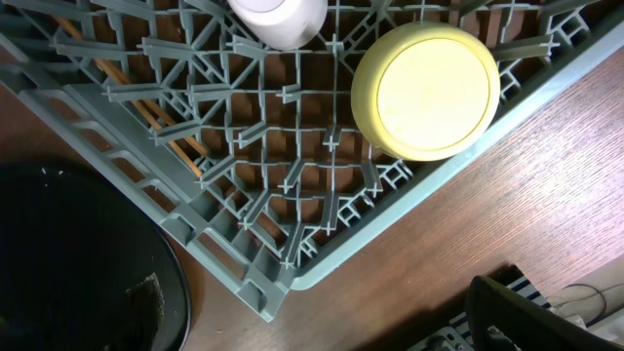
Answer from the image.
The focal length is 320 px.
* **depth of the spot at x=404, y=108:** 243mm
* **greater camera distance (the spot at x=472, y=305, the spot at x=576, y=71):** The spot at x=576, y=71
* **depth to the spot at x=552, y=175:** 335mm
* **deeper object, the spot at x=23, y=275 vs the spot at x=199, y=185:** The spot at x=23, y=275
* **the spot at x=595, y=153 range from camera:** 323mm
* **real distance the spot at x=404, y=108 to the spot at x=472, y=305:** 178mm
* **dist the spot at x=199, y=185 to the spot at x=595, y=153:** 420mm
